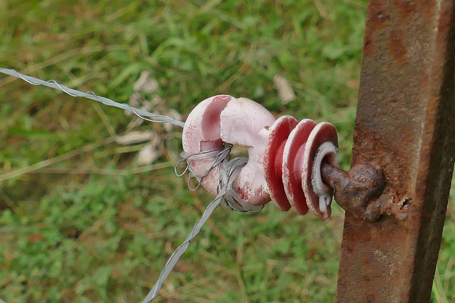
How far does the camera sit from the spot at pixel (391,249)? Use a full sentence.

The distance between the camera and the spot at pixel (391,249) comes out to 25.5 cm.

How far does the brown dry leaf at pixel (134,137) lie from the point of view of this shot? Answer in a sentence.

In this image, the depth of the brown dry leaf at pixel (134,137) is roughly 64.0 cm.

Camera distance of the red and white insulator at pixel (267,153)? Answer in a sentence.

From the lens, the red and white insulator at pixel (267,153) is about 26.2 cm away.

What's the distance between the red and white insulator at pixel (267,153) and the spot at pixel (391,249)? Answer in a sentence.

The distance from the red and white insulator at pixel (267,153) to the spot at pixel (391,249) is 5.9 cm.

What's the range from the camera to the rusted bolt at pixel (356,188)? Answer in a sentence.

Seen from the camera, the rusted bolt at pixel (356,188) lies at a depth of 25.0 cm.

